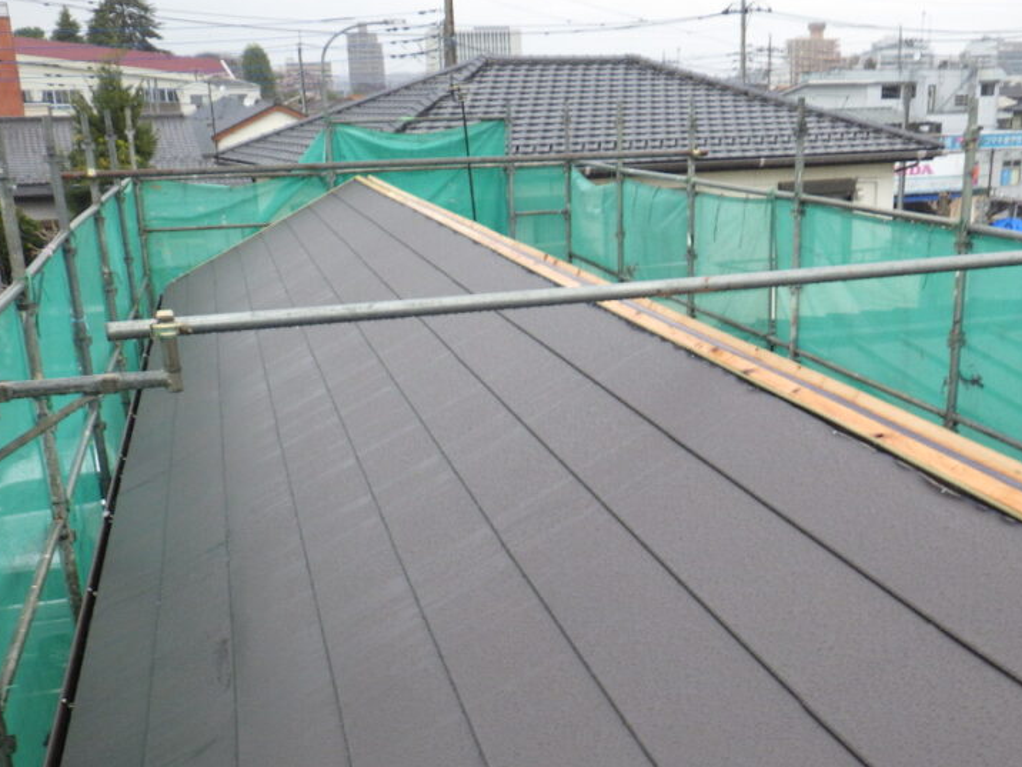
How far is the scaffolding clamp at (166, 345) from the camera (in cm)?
312.0
